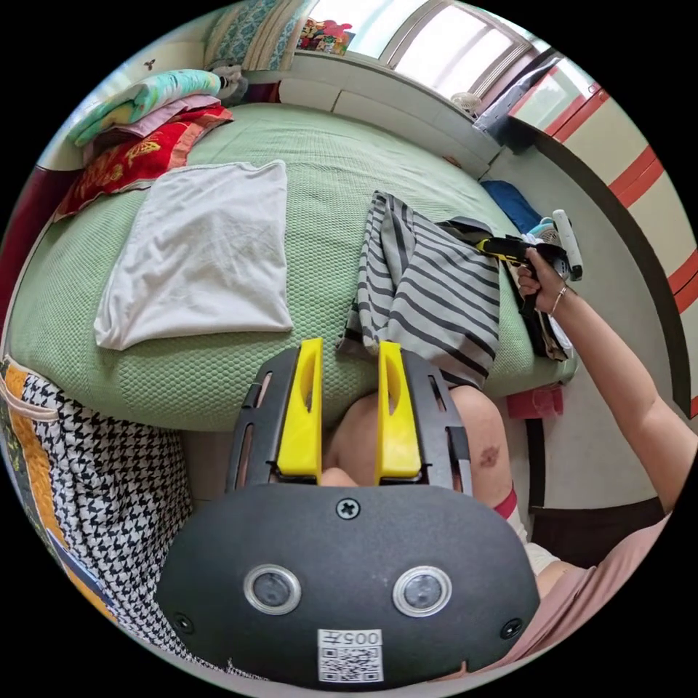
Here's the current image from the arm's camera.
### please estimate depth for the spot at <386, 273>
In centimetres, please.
I'd say 35.3 centimetres.

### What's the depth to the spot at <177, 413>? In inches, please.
8.6 inches or so.

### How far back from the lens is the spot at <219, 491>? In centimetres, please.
55.2 centimetres from the camera.

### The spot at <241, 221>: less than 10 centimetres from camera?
no

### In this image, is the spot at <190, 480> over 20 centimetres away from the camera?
yes

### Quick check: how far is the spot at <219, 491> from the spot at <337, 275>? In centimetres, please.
Close to 81.6 centimetres.

